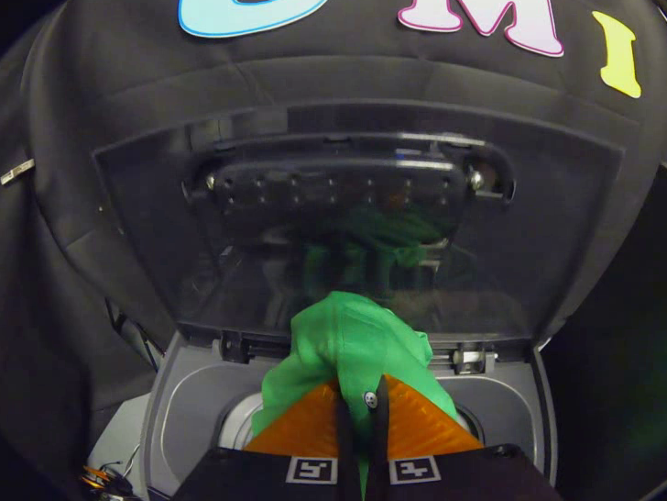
Tell me how far it is between the spot at (195, 426) and the spot at (253, 388). In cm, please. No need to be exact. Answer in JSON.
Answer: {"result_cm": 8}
Please tell me the depth of the grey top-loading washing machine seen at (186, 410) as seen from the camera. In cm, please. No need to be exact. Answer in JSON.
Answer: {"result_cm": 23}
Estimate the camera's range to the spot at (339, 56). In cm, please. No need to be exact. Answer in JSON.
Answer: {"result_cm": 40}
Tell me the distance between the camera and the spot at (253, 388). In cm, please. No need to be exact. Answer in JSON.
Answer: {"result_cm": 28}
If I'm looking through this camera, how far away is the spot at (497, 238), in cm? No need to be exact. Answer in JSON.
Answer: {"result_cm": 18}
Figure out the depth difference between the spot at (563, 76) and the closer spot at (195, 426)
In cm, please. No need to be exact. Answer in JSON.
Answer: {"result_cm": 14}
